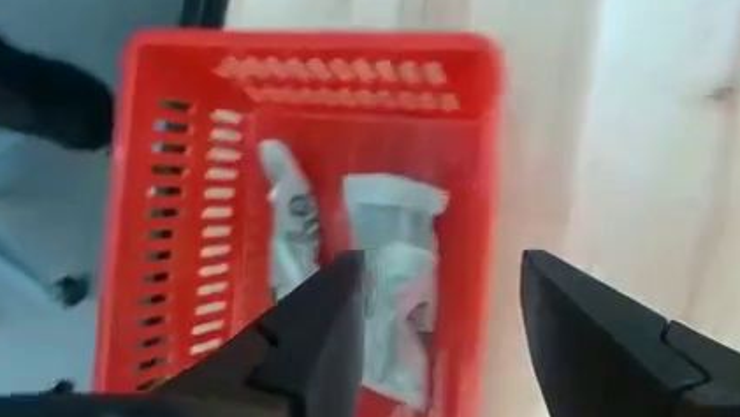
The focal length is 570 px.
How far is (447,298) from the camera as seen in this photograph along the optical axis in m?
0.197

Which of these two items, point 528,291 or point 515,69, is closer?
point 528,291

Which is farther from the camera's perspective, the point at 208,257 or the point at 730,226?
the point at 208,257

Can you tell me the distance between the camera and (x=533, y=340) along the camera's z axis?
10.0 centimetres

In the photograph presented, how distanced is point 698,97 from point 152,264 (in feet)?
0.591

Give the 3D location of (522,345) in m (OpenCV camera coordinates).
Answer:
(0.051, 0.046, 0.190)

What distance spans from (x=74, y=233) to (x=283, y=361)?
1.140m

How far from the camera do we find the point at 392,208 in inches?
7.68

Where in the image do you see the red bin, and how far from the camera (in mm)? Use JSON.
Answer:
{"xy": [176, 204], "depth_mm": 193}

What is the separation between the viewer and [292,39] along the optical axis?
0.155 metres

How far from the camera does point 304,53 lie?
0.159 m

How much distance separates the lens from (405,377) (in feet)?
0.628

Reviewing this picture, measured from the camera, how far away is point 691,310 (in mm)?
173

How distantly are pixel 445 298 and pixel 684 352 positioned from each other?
0.132 m

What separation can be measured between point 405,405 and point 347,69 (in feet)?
0.380

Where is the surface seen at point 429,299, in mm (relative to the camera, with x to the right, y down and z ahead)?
(21, 31, 195)

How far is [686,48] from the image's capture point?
6.79 inches
